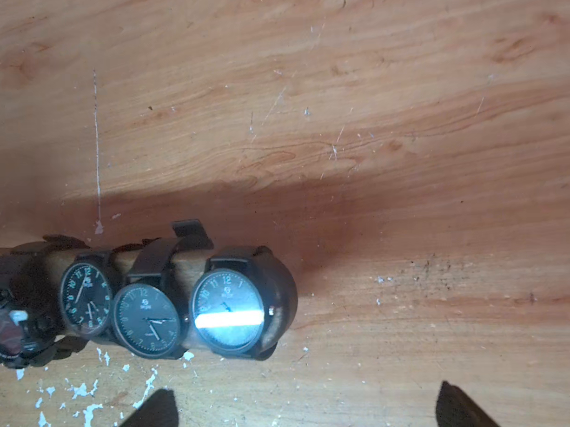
distance, fingertips to the chunky black watch @ <12, 316> (inches): 7
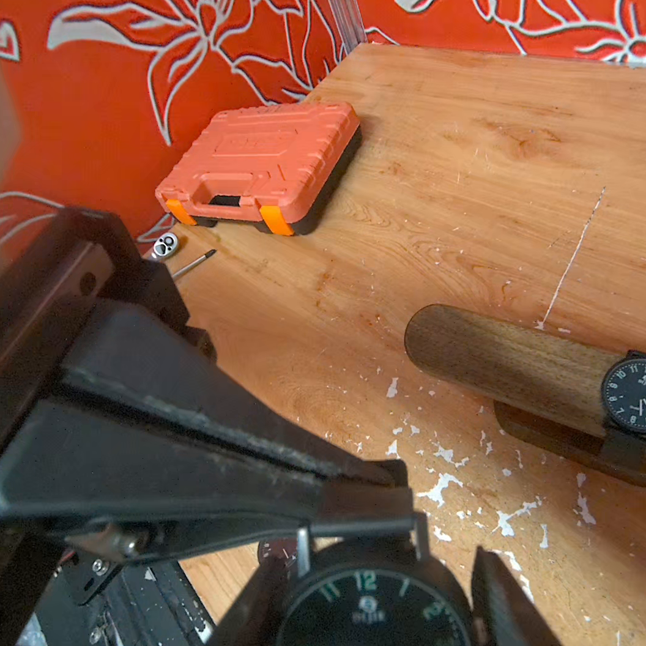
distance, fingertips to the black-dialled watch (inches): 7
